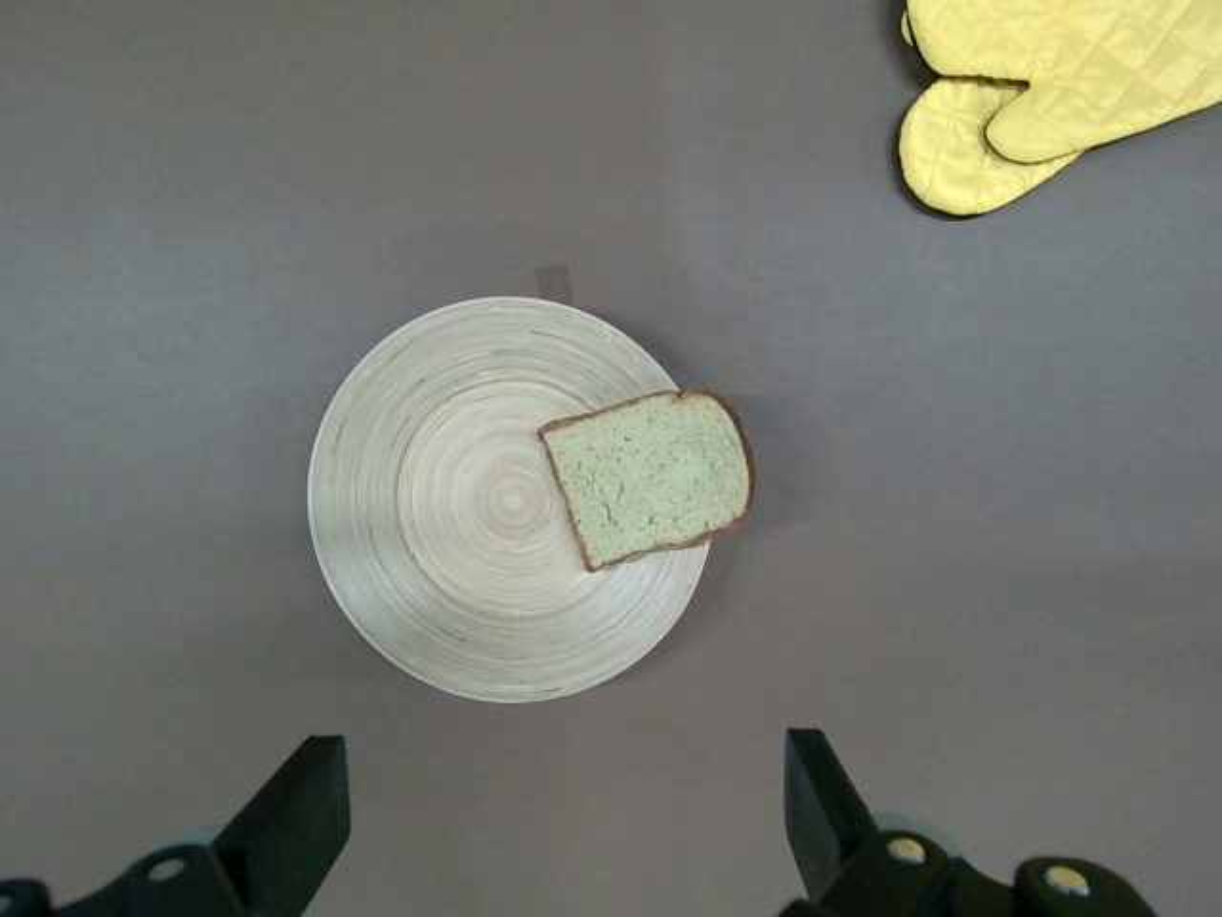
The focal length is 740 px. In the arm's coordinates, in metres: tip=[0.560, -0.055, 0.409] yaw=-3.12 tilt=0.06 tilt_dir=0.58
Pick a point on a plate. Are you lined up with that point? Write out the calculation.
Plate: at (440, 524)
Going straight down, the gripper lands at: (628, 492)
Offset right in the picture ≈ -0.148 m
Offset up in the picture ≈ -0.028 m
Picture right, in the arm's axes = (cos(yaw), sin(yaw)) = (cos(-3.12), sin(-3.12)) = (-1.000, -0.022)
Picture up, in the arm's axes = (-sin(yaw), cos(yaw)) = (0.022, -1.000)
Move = offset right × picture right + offset up × picture up = -0.148 × (-1.000, -0.022) + (-0.028) × (0.022, -1.000) = (0.147, 0.031) m
Goal = tip + move = (0.560, -0.055) + (0.147, 0.031) = (0.707, -0.024) m
Length of the move = √(0.147² + 0.031²) = 0.150 m
Lined up (within 0.02 m)? 0.150 ≥ 0.02, so no
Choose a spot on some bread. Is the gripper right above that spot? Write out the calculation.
Bread: at (655, 472)
Going straight down, the gripper lands at: (628, 492)
Offset right in the picture ≈ 0.020 m
Offset up in the picture ≈ 0.016 m
Picture right, in the arm's axes = (cos(yaw), sin(yaw)) = (cos(-3.12), sin(-3.12)) = (-1.000, -0.022)
Picture up, in the arm's axes = (-sin(yaw), cos(yaw)) = (0.022, -1.000)
Move = offset right × picture right + offset up × picture up = 0.020 × (-1.000, -0.022) + 0.016 × (0.022, -1.000) = (-0.020, -0.016) m
Goal = tip + move = (0.560, -0.055) + (-0.020, -0.016) = (0.540, -0.071) m
Length of the move = √((-0.020)² + (-0.016)²) = 0.026 m
Lined up (within 0.02 m)? 0.026 ≥ 0.02, so no
